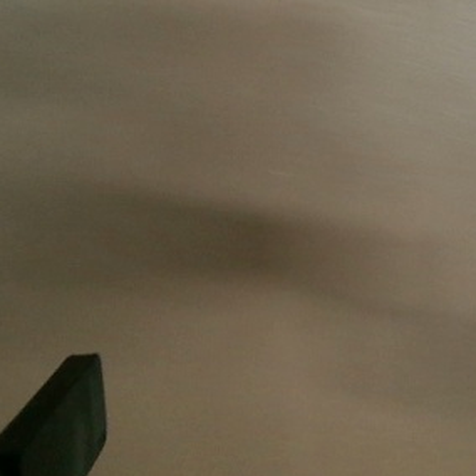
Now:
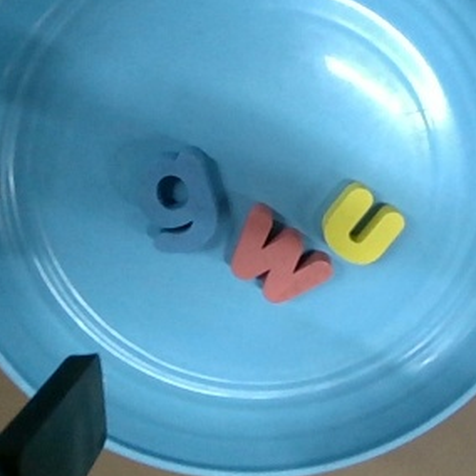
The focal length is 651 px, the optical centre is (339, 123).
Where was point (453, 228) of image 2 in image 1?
out of view
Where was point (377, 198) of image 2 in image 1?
out of view
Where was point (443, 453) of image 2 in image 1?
out of view
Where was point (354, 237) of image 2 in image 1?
out of view
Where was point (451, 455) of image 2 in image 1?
out of view
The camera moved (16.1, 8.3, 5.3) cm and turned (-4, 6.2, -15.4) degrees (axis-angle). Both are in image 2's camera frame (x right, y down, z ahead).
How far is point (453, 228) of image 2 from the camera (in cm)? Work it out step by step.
Same point in image 1: out of view, so can't triangulate
Depth ≈ 22.8 cm
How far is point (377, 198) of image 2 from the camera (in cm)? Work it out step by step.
Same point in image 1: out of view, so can't triangulate
Depth ≈ 22.4 cm
